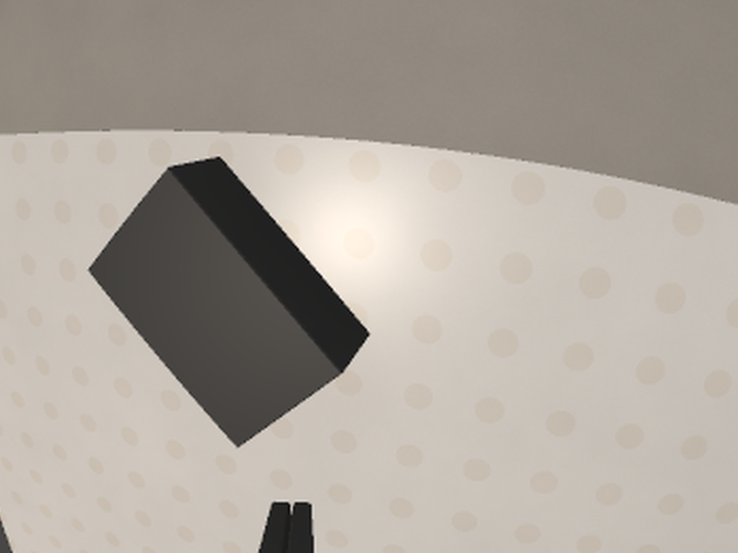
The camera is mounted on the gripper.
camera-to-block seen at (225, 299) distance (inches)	6
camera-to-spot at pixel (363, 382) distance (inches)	7
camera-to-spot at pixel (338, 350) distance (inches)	6
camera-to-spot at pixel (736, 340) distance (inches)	6
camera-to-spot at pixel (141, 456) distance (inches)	9
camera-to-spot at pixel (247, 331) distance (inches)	6
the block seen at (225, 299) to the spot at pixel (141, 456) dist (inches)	4
